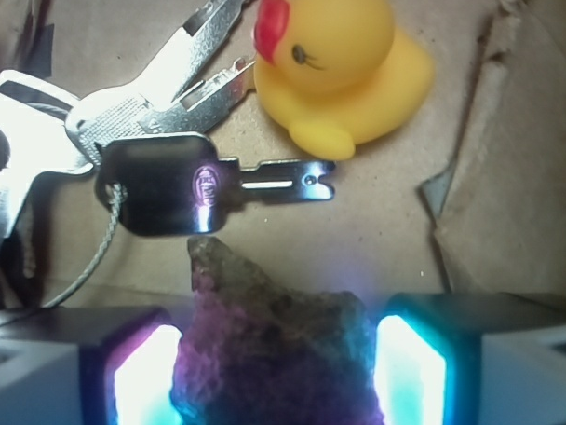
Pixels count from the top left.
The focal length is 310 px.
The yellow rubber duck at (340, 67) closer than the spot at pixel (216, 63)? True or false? true
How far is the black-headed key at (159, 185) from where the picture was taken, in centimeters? roughly 6.2 centimeters
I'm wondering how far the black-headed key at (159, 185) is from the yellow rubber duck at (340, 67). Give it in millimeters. roughly 41 millimeters
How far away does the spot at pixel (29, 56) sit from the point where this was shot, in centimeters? roughly 6.7 centimeters
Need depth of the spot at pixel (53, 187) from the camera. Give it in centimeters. roughly 6.8 centimeters
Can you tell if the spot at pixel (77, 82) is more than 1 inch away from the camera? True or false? true
